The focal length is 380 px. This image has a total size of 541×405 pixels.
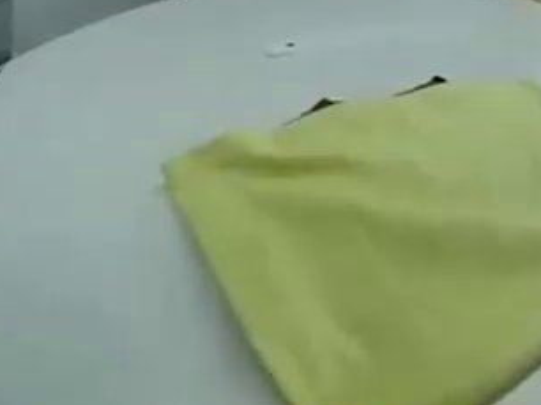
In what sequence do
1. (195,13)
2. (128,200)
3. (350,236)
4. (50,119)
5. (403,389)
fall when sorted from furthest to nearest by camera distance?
(195,13), (50,119), (128,200), (350,236), (403,389)

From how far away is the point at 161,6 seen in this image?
782 millimetres

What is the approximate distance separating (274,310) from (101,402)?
8.9 centimetres

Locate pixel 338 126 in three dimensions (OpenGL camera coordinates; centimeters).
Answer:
(4.3, 5.0, -23.8)

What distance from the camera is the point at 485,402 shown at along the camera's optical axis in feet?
0.37

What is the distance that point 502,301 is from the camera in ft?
0.45

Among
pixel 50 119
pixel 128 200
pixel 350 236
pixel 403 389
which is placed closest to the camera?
pixel 403 389

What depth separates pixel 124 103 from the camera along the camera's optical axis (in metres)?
0.35

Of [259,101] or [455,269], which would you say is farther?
[259,101]

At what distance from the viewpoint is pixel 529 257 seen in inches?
5.85

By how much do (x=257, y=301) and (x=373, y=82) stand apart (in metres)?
0.25

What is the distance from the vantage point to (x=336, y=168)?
0.20 meters

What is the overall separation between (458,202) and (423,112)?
10.0 centimetres

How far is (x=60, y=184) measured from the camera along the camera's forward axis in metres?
0.26

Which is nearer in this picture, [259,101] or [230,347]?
[230,347]

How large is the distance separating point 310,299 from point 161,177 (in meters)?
0.14

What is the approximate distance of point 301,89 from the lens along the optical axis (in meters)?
0.32

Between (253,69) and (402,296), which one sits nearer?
(402,296)

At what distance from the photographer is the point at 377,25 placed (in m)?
0.48

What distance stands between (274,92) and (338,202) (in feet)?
0.56

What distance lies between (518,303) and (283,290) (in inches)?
4.18

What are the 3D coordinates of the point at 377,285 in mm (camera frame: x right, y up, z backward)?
(45, -35, -151)

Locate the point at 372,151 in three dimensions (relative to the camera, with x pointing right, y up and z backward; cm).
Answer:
(5.9, 3.1, -21.4)
